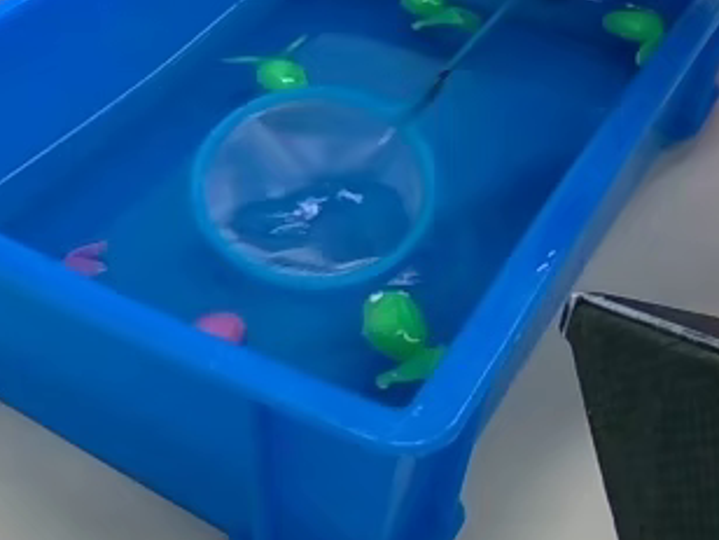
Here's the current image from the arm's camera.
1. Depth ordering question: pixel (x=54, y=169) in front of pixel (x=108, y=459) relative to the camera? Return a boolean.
False
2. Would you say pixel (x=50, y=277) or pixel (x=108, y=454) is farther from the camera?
Pixel (x=108, y=454).
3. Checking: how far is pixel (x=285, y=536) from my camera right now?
About 21.2 centimeters.
